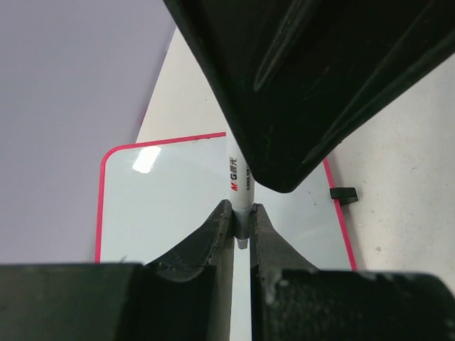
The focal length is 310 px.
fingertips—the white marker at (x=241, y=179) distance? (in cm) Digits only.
3.7
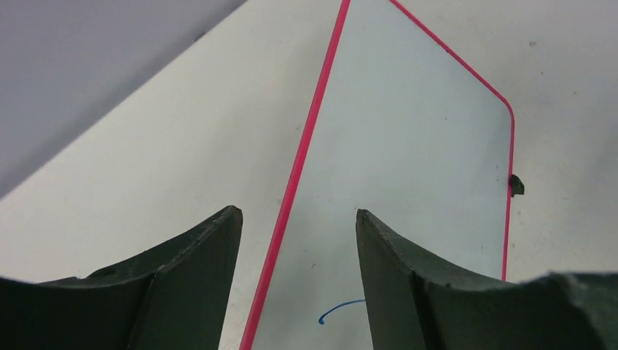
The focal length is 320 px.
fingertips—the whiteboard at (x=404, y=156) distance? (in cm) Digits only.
16.9
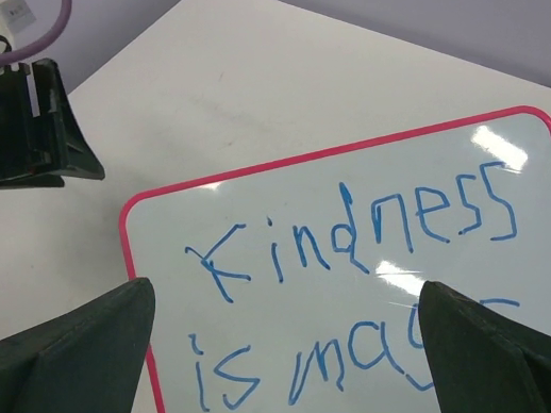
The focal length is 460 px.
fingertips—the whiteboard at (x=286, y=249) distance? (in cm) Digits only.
20.8
